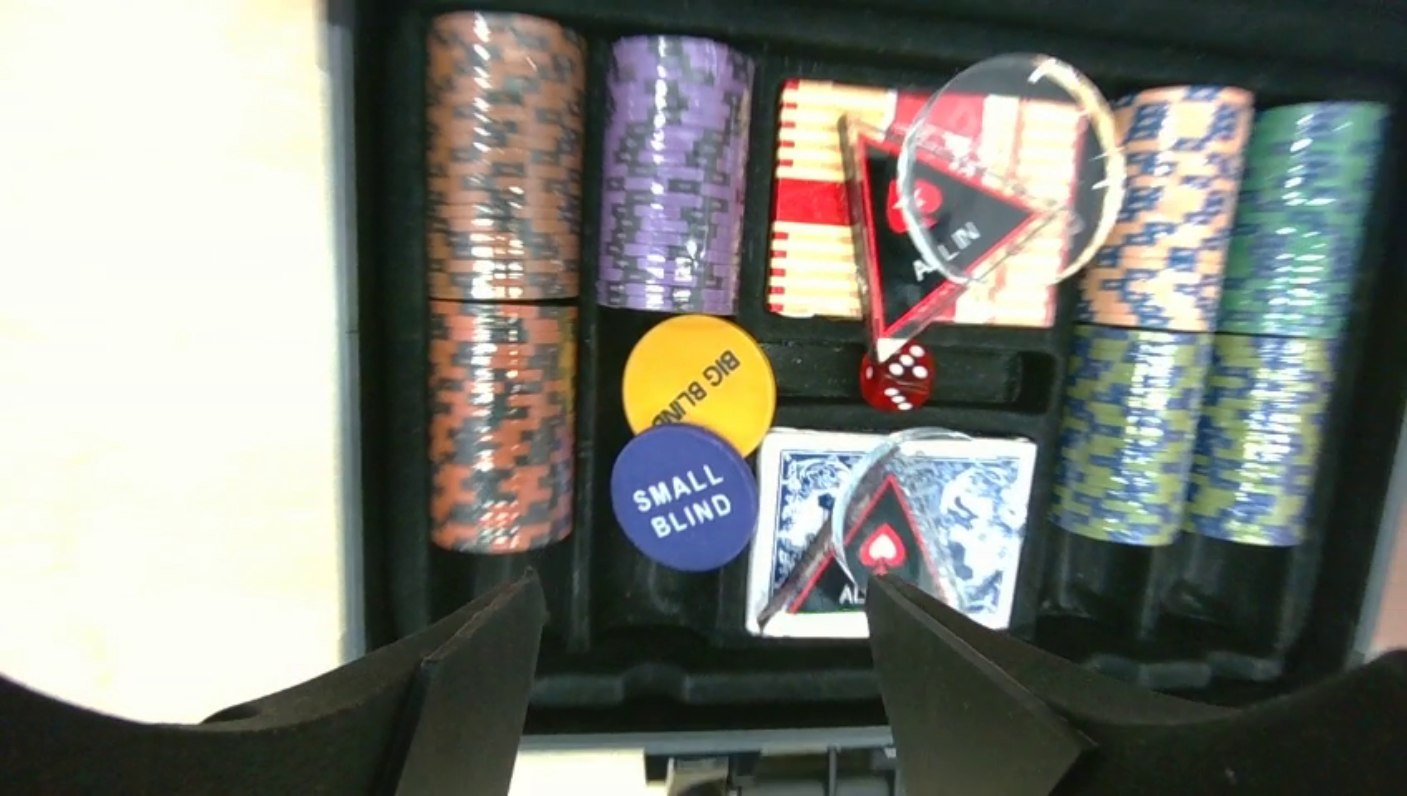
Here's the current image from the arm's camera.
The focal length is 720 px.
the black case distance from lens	0.264 metres
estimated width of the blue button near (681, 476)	0.046 metres
